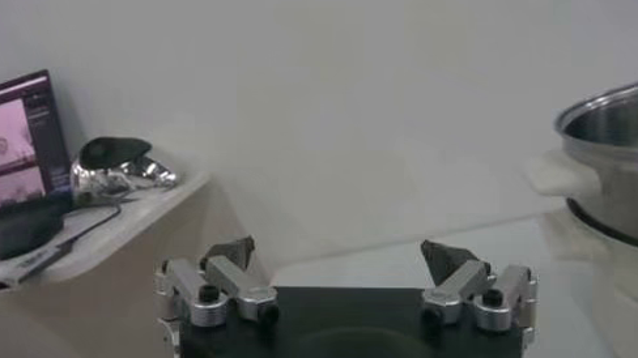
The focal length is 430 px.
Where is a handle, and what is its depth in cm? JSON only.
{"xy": [560, 177], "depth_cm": 33.5}
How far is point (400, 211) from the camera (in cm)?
75.2
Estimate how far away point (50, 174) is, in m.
0.826
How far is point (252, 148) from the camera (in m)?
0.780
